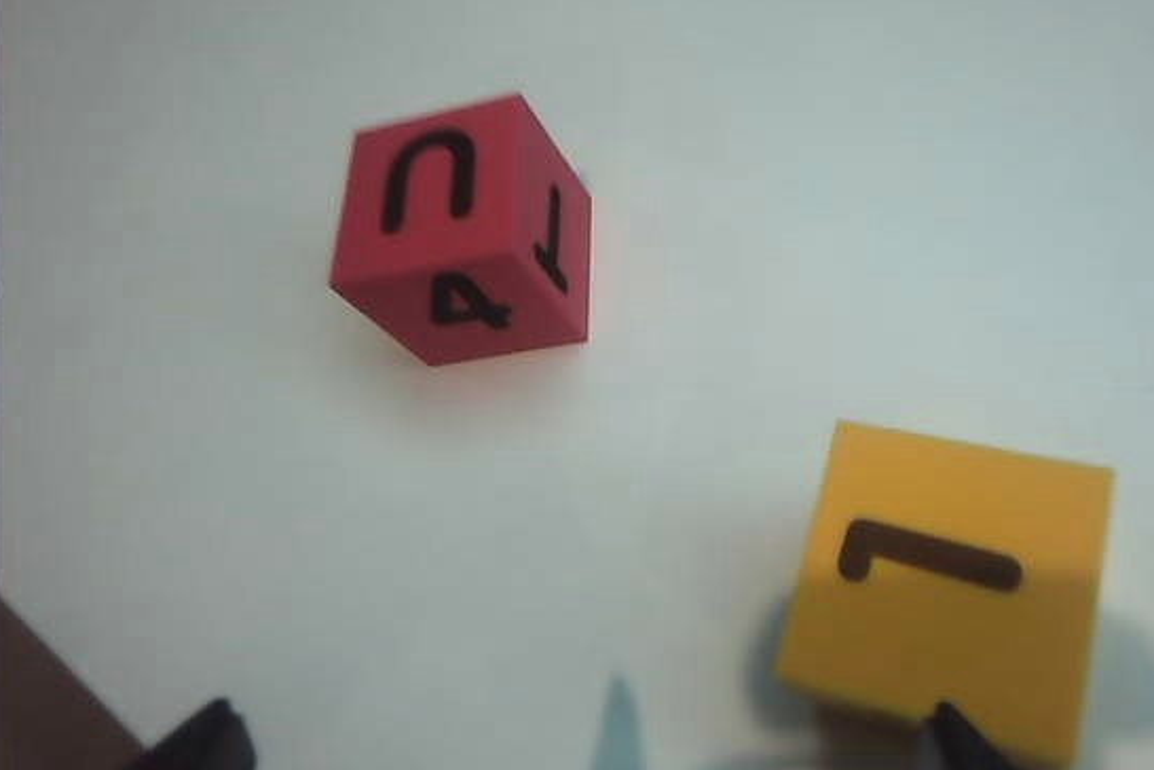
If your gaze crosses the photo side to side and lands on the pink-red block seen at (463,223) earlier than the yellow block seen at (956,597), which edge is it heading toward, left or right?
right
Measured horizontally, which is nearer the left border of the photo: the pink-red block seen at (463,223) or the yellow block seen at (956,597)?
the pink-red block
